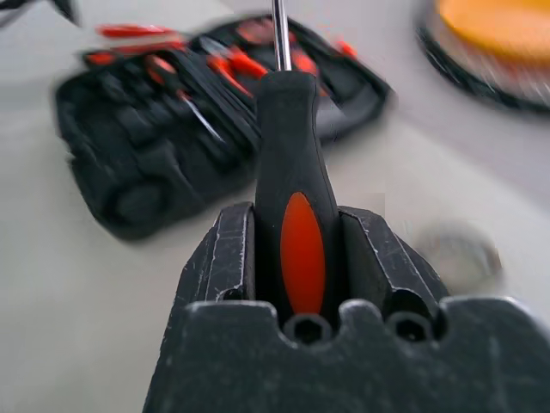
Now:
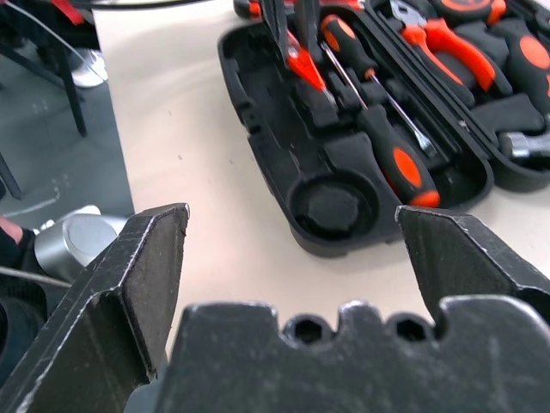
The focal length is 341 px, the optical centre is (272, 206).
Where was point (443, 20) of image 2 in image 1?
[244, 50]
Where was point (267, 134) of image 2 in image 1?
[88, 156]
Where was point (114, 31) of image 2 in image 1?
out of view
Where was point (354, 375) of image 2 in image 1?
on the gripper
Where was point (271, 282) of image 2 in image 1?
[92, 275]
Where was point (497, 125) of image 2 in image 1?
hidden
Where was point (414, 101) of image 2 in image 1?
[214, 113]
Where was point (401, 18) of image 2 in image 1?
[212, 52]
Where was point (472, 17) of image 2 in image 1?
[267, 47]
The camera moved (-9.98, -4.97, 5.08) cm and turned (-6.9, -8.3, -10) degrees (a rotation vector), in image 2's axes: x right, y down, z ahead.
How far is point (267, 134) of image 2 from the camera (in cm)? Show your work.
In image 1: (88, 156)
Lens distortion: small
Corrected for the turn = (88, 156) rotated by (6.9, 8.3, 10) degrees = (157, 91)
Parallax in x = 157 - 267 = -110 px
Pixels from centre = 157 - 272 = -115 px
Depth = (focal length * move right - pixels from centre * move ahead) / parallax = (341 * (-9.98) - (-115) * 5.08) / (-110) = (-3403.18 - (-584.2)) / (-110) = -2818.98 / (-110) = 25.6 cm
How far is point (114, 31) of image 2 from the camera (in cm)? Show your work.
In image 1: out of view, so can't triangulate
Depth by eye ≈ 38.2 cm
